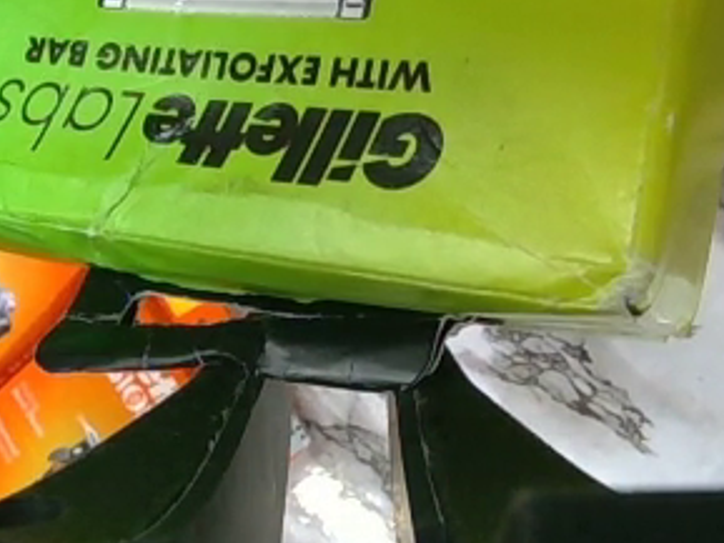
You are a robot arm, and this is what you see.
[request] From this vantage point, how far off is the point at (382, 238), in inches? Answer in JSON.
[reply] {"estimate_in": 3.7}
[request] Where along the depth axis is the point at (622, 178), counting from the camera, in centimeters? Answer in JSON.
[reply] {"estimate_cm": 8.7}
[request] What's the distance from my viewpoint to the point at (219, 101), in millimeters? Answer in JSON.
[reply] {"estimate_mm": 101}
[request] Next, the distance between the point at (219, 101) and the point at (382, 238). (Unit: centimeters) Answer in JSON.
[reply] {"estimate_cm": 2.3}
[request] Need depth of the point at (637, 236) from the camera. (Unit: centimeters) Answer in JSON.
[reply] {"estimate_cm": 8.6}
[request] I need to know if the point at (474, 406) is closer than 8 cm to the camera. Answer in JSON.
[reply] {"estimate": false}
